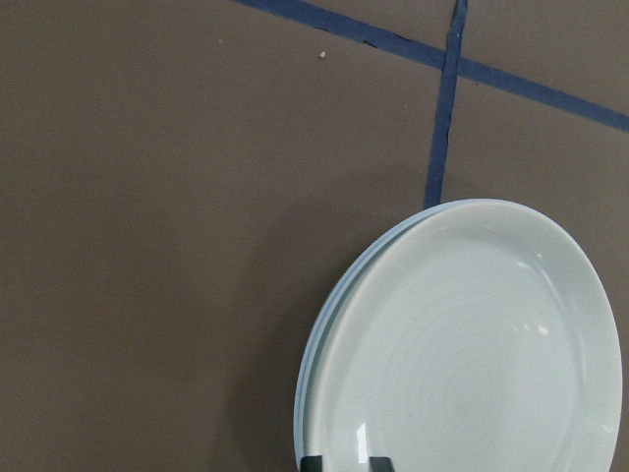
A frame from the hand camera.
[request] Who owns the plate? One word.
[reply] Unknown
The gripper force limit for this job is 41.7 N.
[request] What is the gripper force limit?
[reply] The gripper force limit is 41.7 N.
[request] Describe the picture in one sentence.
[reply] Pale, round dishes are stacked on a brown tiled surface with dark blue lines between the tiles.
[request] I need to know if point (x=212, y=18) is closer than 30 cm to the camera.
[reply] yes
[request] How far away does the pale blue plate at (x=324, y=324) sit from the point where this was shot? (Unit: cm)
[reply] approximately 19.6 cm
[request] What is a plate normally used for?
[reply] It is normally used for serving or holding food.
